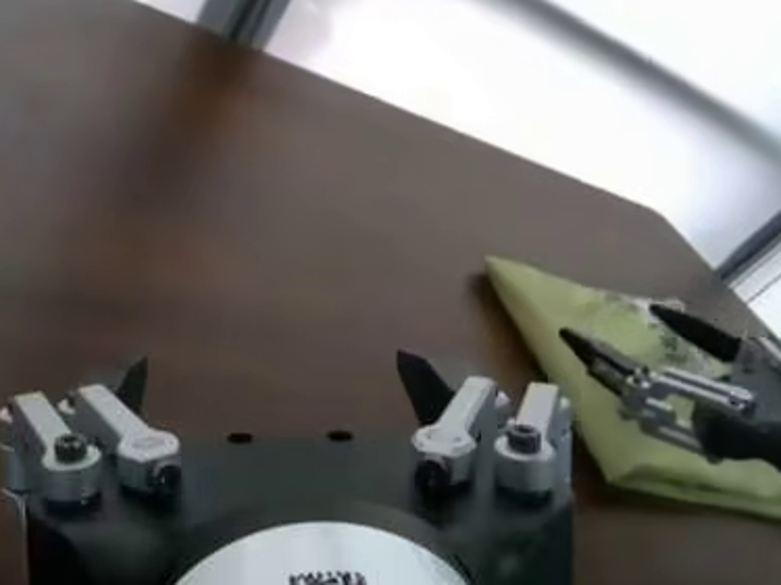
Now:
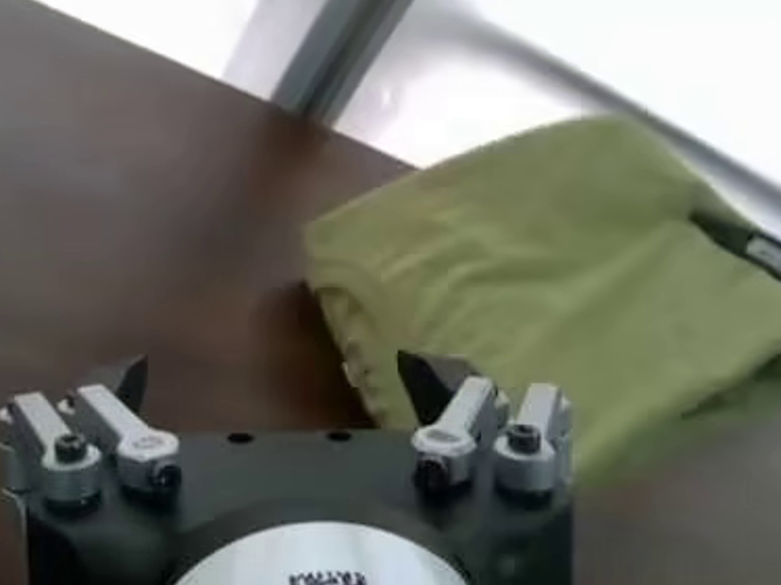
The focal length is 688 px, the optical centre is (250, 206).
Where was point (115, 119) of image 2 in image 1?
[10, 40]
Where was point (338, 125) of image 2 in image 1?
[270, 46]
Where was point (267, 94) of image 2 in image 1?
[194, 15]
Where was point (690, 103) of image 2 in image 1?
[632, 9]
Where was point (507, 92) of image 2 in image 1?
[446, 4]
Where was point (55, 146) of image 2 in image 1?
out of view
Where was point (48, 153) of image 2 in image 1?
out of view
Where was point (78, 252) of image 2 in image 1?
out of view
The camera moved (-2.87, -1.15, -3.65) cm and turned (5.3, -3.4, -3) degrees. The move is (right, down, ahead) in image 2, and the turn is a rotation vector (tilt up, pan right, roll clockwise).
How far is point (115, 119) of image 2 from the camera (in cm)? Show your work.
In image 1: (10, 40)
Lens distortion: small
Corrected for the turn = (10, 40) rotated by (-5.3, 3.4, 3) degrees = (66, 98)
Disparity in x = 66 - 115 = -49 px
Pixels from centre = 66 - 250 = -184 px
Depth = (focal length * move right - pixels from centre * move ahead) / disparity = (688 * (-2.87) - (-184) * (-3.65)) / (-49) = (-1974.56 - 671.6) / (-49) = -2646.16 / (-49) = 54.0 cm
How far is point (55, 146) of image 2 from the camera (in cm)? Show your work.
In image 1: out of view, so can't triangulate
Depth ~ 46.4 cm
